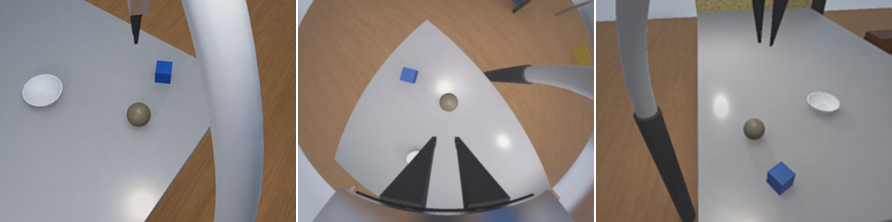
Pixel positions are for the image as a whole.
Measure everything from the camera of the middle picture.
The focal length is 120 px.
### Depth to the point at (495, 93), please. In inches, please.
Around 17.3 inches.

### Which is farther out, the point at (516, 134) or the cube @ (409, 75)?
I'd go with the point at (516, 134).

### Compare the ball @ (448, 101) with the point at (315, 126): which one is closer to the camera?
Looks like the ball @ (448, 101).

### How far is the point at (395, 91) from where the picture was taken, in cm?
The camera is 42.5 centimeters from the point at (395, 91).

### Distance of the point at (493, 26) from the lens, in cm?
104.5 centimeters.

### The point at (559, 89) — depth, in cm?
Approximately 125.4 centimeters.

